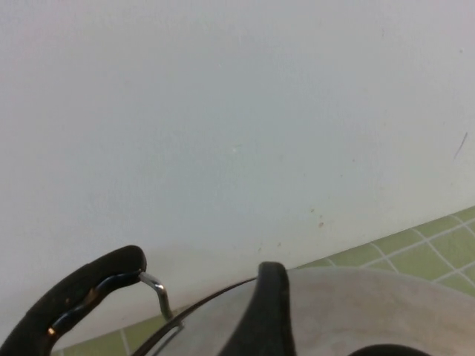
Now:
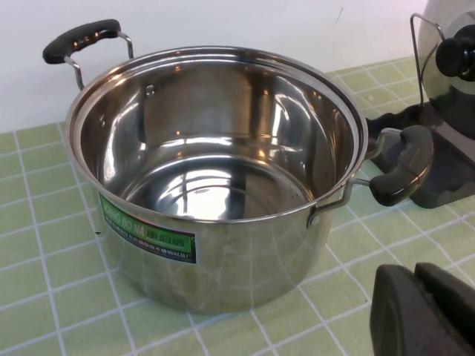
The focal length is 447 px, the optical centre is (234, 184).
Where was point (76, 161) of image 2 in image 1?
out of view
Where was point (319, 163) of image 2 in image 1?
out of view
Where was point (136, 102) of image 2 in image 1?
out of view
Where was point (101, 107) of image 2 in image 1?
out of view
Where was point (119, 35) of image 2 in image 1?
[142, 279]
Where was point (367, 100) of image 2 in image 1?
out of view
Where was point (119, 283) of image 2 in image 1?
out of view
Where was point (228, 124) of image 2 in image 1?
out of view
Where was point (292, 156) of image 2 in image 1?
out of view
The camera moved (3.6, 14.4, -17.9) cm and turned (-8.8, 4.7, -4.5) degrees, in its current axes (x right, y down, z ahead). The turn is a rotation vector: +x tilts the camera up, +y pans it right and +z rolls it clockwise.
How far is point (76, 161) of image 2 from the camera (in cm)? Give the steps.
Match in image 1: out of view, so can't triangulate
Estimated depth ≈ 31.6 cm
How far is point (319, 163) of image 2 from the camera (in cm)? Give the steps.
Match in image 1: out of view, so can't triangulate
Estimated depth ≈ 44.1 cm
